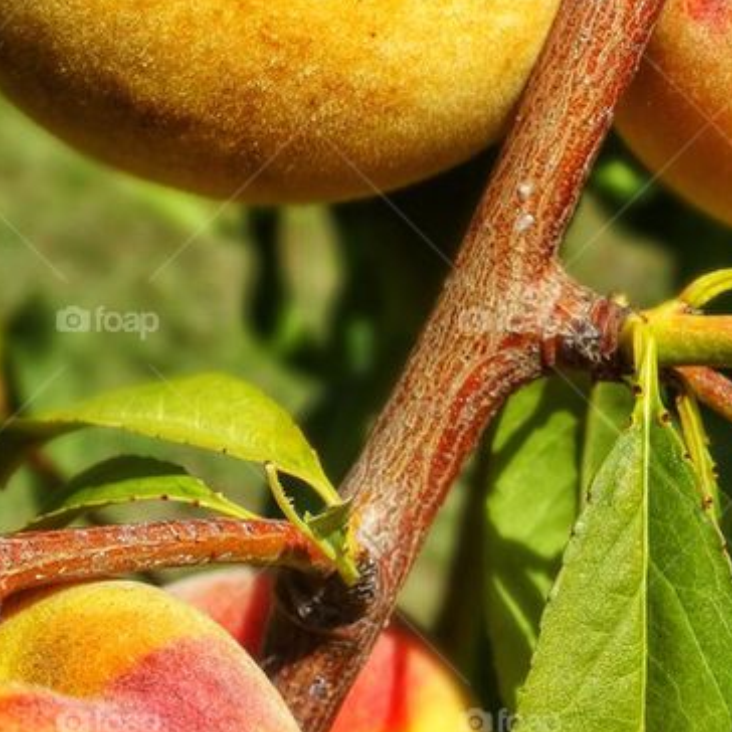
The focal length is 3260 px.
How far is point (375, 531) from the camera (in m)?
0.305
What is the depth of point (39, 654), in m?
0.289
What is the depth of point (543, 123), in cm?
31.3
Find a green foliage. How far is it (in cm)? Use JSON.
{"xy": [177, 423], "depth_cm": 31.2}
